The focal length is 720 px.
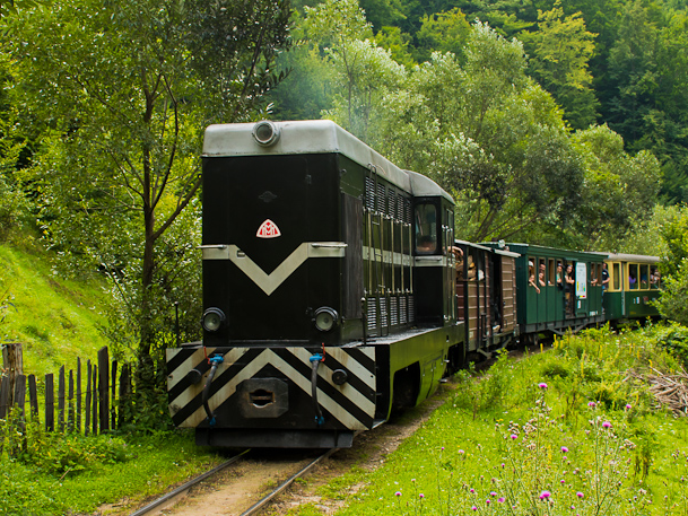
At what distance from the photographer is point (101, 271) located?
1100cm

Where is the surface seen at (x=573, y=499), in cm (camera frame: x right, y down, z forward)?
(147, 156, 468)

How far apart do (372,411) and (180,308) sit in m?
3.46

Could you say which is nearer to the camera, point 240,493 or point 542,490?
point 542,490

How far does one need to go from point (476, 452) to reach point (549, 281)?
546 inches

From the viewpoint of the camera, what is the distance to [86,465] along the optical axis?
7.40 m

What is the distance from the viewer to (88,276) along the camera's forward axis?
10.8 m

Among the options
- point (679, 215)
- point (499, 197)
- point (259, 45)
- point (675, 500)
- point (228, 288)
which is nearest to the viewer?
point (675, 500)

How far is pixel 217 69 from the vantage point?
32.8 feet

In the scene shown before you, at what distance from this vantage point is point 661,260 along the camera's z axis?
66.2 ft

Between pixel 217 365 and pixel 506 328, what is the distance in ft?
36.3

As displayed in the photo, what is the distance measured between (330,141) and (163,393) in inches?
162

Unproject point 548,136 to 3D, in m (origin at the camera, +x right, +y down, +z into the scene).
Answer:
(8.26, -4.93, 29.34)

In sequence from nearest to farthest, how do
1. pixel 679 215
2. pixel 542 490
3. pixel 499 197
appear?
1. pixel 542 490
2. pixel 679 215
3. pixel 499 197

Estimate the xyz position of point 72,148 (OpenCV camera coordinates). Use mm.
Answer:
(-3639, -1471, 9526)

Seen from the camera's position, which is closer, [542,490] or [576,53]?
[542,490]

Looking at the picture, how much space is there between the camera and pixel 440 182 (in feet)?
89.7

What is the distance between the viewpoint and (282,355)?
25.9ft

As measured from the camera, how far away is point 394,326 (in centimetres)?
1025

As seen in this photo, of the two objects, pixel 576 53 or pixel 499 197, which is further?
pixel 576 53

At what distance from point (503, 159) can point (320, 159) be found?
74.2ft

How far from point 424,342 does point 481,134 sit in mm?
21308

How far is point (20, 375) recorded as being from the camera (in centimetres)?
737
